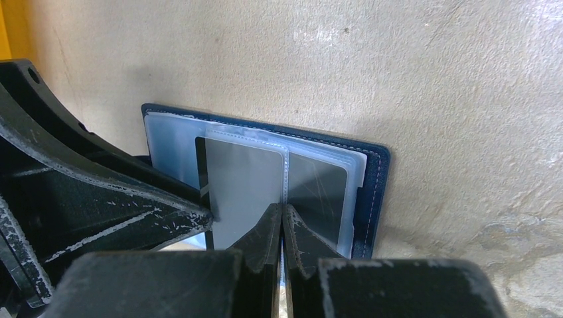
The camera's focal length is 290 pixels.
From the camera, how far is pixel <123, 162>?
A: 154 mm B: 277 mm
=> A: 154 mm
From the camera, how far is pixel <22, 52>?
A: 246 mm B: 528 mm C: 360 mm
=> A: 246 mm
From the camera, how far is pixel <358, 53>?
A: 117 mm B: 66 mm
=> A: 117 mm
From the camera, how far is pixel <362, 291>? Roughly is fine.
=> 31 mm
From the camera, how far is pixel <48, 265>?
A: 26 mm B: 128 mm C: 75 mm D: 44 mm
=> B: 128 mm
